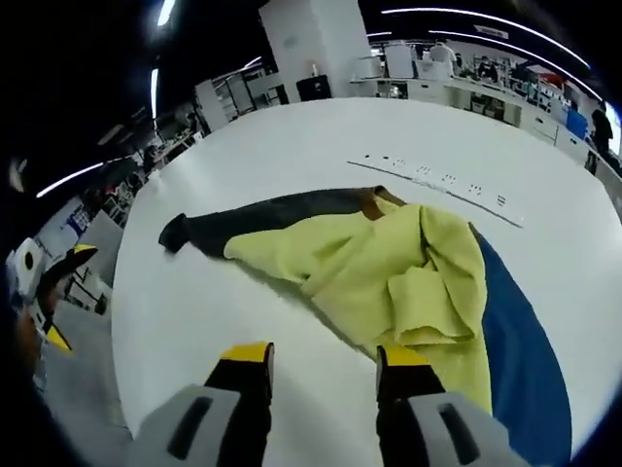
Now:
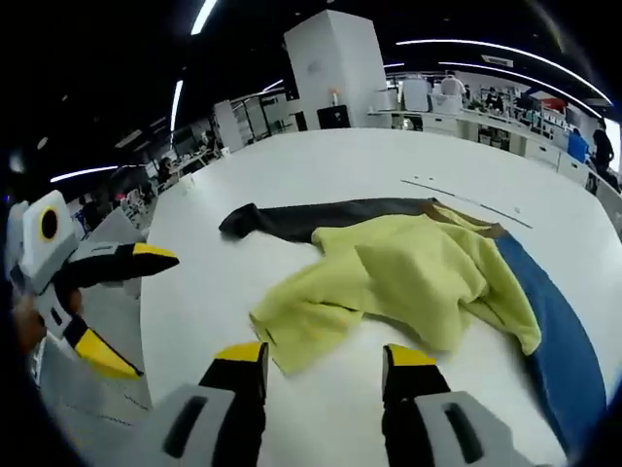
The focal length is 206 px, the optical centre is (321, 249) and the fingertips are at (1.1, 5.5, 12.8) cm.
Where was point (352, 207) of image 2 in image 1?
[274, 209]
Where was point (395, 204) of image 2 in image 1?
[331, 199]
